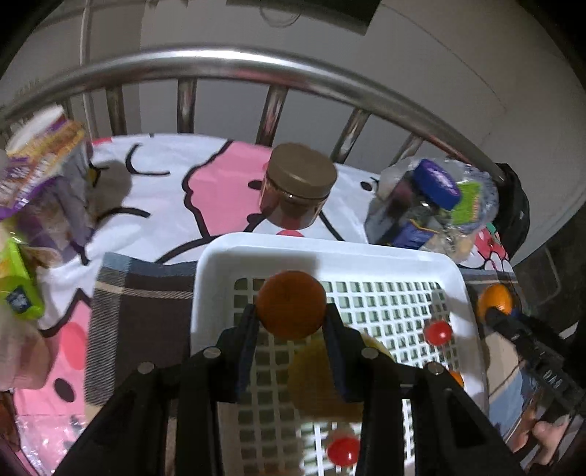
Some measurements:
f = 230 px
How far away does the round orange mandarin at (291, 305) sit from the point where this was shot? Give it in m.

Roughly 0.107 m from the viewpoint.

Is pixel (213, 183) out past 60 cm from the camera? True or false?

false

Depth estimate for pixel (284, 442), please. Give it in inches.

Maybe 4.9 in.

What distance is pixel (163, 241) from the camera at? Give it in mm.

Somewhere near 195 mm.

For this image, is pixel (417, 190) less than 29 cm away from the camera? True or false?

true

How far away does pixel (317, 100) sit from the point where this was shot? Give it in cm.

29.9 cm or so.

